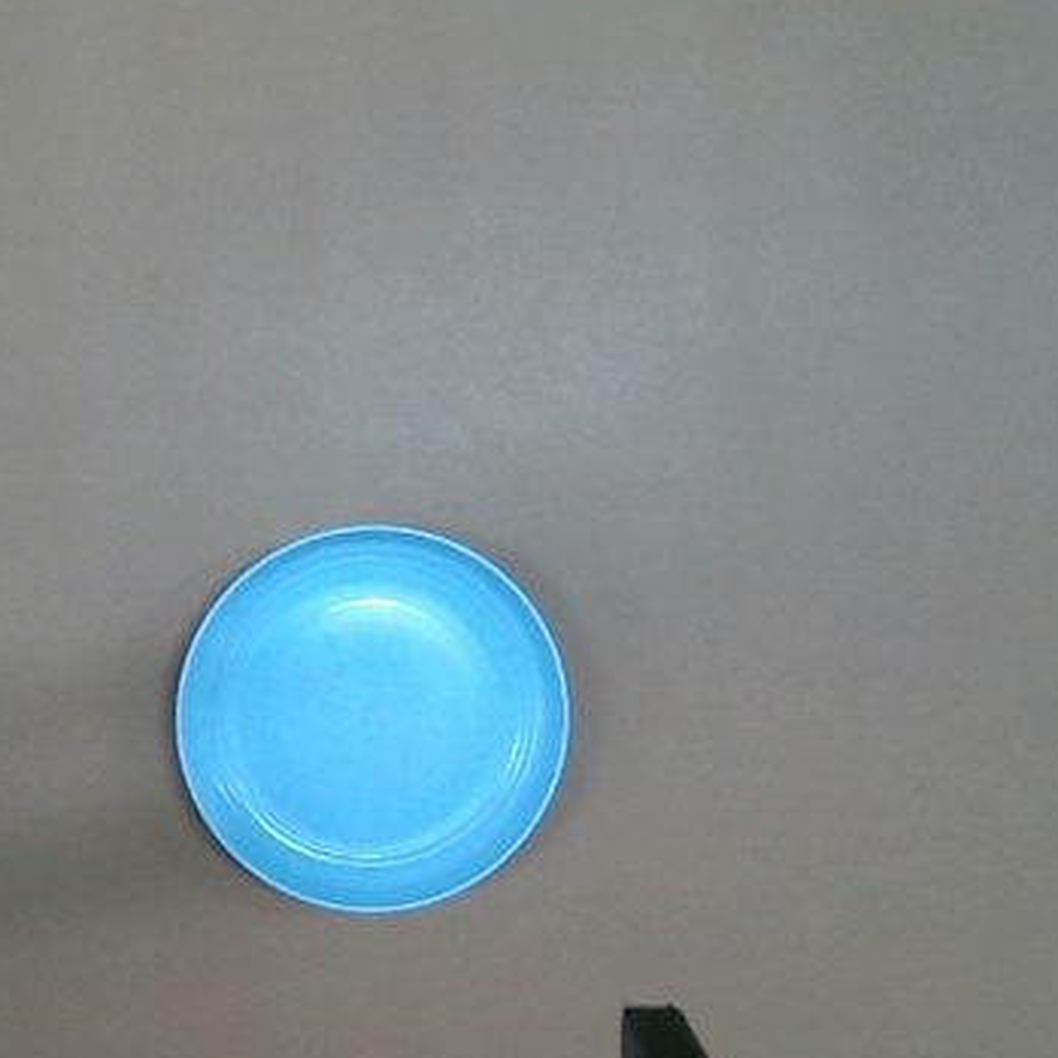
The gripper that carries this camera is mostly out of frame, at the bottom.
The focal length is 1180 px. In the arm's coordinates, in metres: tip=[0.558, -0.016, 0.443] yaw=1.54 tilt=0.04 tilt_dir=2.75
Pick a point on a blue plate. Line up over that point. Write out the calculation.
Blue plate: at (371, 723)
Spot straight below the gripper: (315, 648)
Offset right in the image: about 0.028 m
Offset up in the image: about -0.040 m
Image right, in the arm's axes = (cos(yaw), sin(yaw)) = (cos(1.54), sin(1.54)) = (0.031, 1.000)
Image up, in the arm's axes = (-sin(yaw), cos(yaw)) = (-1.000, 0.031)
Move = offset right * image right + offset up * image up = 0.028 * (0.031, 1.000) + (-0.040) * (-1.000, 0.031) = (0.041, 0.027) m
New position = tip + move = (0.558, -0.016) + (0.041, 0.027) = (0.599, 0.011) m
Length of the move = sqrt(0.041^2 + 0.027^2) = 0.049 m
Lined up before the move (within 0.02 m)? 0.049 >= 0.02, so no
